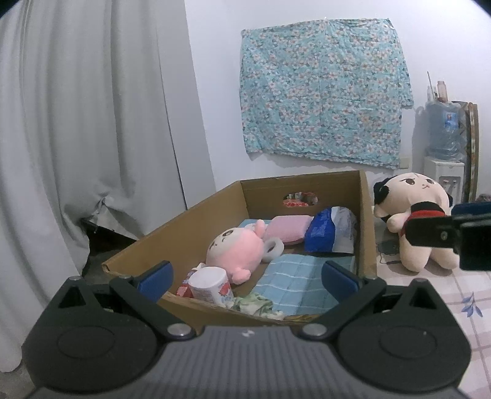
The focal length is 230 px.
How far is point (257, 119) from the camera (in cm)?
180.3
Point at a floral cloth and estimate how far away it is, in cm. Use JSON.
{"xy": [326, 89], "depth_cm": 143.5}
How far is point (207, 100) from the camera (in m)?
1.54
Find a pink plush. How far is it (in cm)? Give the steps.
Position in the image: (239, 249)
Edge pixels: (222, 233), (259, 263)
Size in the image = √((259 − 222)² + (263 − 233)²) = 48 px
True size ≈ 6.7 cm
Depth = focal length × true size / size in the image = 230 × 6.7 / 48 = 32.1 cm
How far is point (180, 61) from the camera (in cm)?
140.0
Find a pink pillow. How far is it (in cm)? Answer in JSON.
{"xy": [290, 229], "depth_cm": 41.5}
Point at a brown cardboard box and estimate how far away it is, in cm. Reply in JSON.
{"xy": [181, 241], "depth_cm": 33.5}
